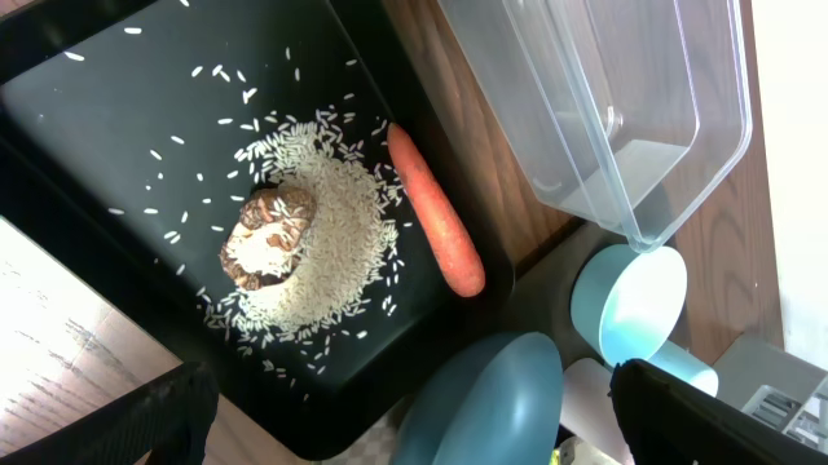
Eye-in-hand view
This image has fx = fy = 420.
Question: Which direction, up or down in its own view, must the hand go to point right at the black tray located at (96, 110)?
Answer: Up.

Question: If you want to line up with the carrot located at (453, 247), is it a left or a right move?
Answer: Right.

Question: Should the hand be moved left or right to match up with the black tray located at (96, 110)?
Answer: Left.

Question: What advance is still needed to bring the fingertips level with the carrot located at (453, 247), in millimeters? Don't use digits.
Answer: One hundred eighty-four millimetres.

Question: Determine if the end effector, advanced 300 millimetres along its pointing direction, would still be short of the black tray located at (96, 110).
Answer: No.

